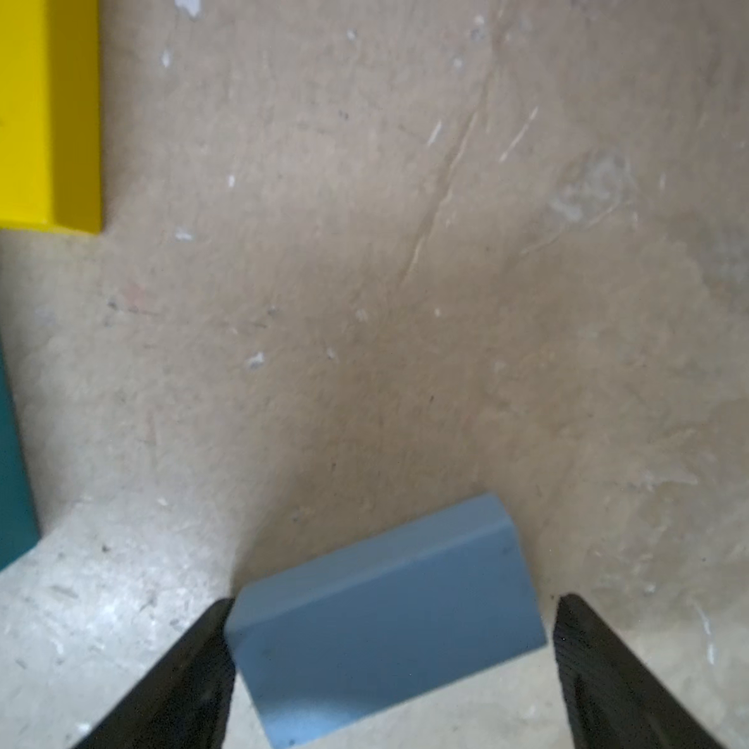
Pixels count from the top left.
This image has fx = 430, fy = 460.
[INFO] physical length of the grey-blue block @ <407, 610>: 60 millimeters
